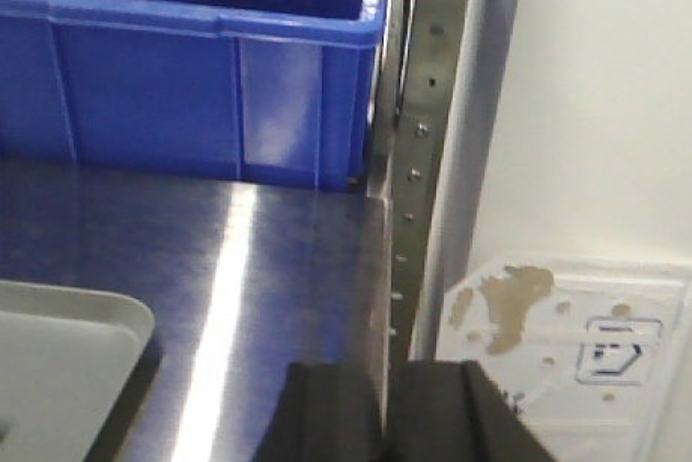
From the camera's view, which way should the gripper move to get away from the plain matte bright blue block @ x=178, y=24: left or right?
right
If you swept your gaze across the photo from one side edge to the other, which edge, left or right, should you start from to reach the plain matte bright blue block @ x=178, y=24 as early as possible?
left
